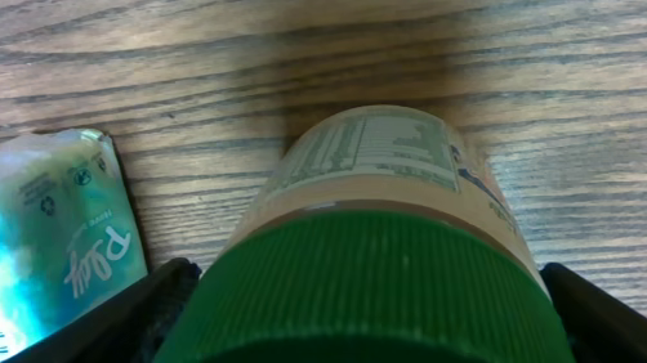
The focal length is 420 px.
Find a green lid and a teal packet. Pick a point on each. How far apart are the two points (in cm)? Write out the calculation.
Green lid: pixel (351, 286), depth: about 5.3 cm
Teal packet: pixel (56, 254), depth: about 10.1 cm
Offset across the image: about 7.6 cm
Depth offset = 10.1 - 5.3 = 4.8 cm
Straight-line distance = sqrt(offset across the image^2 + depth offset^2) = sqrt(7.6^2 + 4.8^2) = 9.0 cm
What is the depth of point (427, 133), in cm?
10.4
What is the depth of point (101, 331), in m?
0.061
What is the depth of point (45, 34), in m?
0.120
